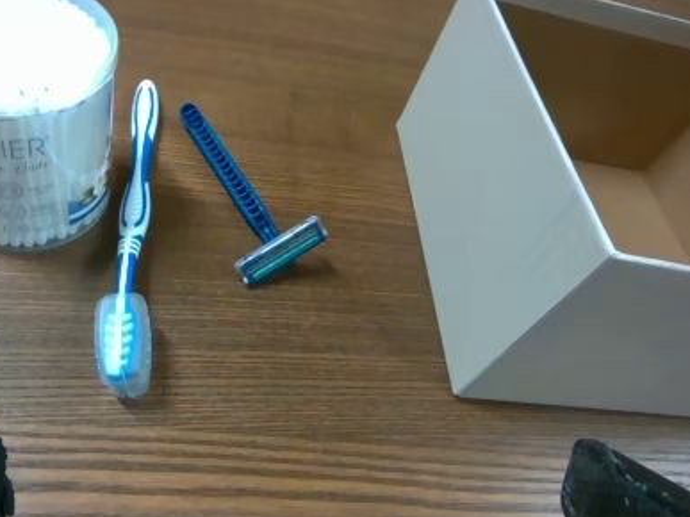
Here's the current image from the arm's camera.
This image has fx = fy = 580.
- Which one is less deep in the scene, the point at (97, 49) or the point at (633, 77)?
1) the point at (97, 49)
2) the point at (633, 77)
- 1)
- Tell me the distance from the camera to the point at (302, 279).
1) 82 mm
2) 149 mm
3) 272 mm
4) 498 mm
- 3)
- Say the depth of the point at (90, 204).
1) 141 mm
2) 235 mm
- 2)
- What is the true 3D distance from the point at (633, 77) to the point at (59, 184)?
1) 323 mm
2) 94 mm
3) 142 mm
4) 214 mm
- 1)
- Is the point at (159, 303) at a shallower depth than the point at (57, 79)?
1) No
2) Yes
- 1)
